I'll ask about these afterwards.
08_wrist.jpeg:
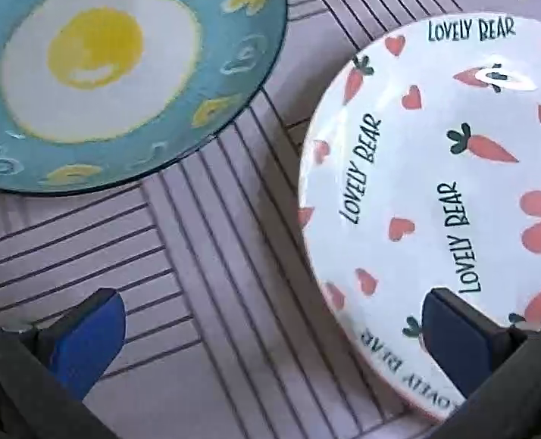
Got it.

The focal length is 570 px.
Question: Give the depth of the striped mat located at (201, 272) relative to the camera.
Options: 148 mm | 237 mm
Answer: 237 mm

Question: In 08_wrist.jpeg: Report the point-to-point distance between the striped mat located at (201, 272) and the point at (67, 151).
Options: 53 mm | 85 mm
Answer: 85 mm

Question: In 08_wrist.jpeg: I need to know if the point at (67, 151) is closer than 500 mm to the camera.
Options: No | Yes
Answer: Yes

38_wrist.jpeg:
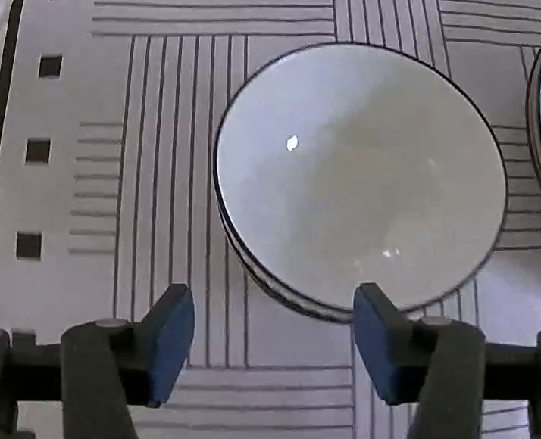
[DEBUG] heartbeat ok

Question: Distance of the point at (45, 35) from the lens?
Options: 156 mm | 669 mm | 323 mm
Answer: 323 mm

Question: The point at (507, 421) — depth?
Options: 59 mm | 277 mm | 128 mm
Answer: 277 mm

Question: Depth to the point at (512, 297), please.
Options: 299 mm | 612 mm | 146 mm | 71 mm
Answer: 299 mm

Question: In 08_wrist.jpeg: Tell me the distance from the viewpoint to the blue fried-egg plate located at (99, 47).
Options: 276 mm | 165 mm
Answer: 276 mm

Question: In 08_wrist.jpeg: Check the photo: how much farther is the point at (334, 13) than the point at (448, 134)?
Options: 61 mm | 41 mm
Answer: 41 mm

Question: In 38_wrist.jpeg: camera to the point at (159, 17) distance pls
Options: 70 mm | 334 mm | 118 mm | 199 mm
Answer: 334 mm

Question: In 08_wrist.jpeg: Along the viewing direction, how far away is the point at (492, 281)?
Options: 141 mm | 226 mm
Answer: 226 mm

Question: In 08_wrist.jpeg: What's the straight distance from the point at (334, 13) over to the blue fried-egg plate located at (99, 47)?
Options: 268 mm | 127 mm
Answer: 127 mm

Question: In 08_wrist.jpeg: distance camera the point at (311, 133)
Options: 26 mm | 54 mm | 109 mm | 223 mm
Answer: 223 mm

